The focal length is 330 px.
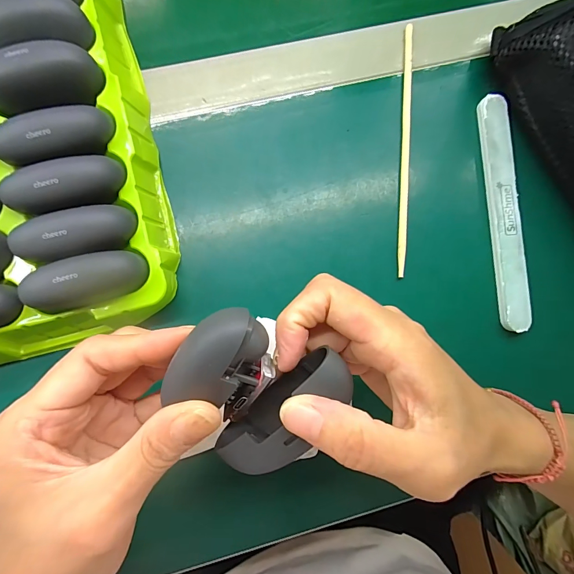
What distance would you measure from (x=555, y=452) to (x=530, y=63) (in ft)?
0.790

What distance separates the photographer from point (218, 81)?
23.4 cm

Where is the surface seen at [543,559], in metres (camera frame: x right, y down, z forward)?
(0.590, 0.628, 0.750)

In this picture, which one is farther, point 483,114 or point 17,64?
point 483,114

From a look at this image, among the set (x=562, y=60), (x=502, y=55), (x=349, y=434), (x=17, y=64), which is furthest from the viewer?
(x=502, y=55)

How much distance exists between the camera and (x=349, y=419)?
0.121 meters

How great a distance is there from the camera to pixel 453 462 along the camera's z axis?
0.119 meters

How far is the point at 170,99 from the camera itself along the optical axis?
0.231 m

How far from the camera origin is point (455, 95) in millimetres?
251

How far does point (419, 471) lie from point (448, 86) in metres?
0.268

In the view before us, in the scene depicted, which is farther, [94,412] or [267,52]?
[267,52]

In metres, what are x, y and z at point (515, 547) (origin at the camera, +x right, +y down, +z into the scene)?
(0.528, 0.602, 0.754)

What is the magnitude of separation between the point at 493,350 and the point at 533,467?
0.097m

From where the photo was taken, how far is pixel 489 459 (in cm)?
14.4

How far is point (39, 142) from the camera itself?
0.181 metres

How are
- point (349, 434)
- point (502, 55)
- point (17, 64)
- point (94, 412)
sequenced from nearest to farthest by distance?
point (349, 434)
point (94, 412)
point (17, 64)
point (502, 55)

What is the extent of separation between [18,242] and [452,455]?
236 millimetres

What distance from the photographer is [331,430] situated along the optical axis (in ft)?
0.395

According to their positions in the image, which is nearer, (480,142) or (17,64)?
(17,64)

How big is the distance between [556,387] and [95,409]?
32.8 centimetres

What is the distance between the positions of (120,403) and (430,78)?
0.303m

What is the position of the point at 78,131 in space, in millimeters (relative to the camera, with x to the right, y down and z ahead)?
(-120, -90, 188)

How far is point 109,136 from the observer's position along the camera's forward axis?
200 millimetres
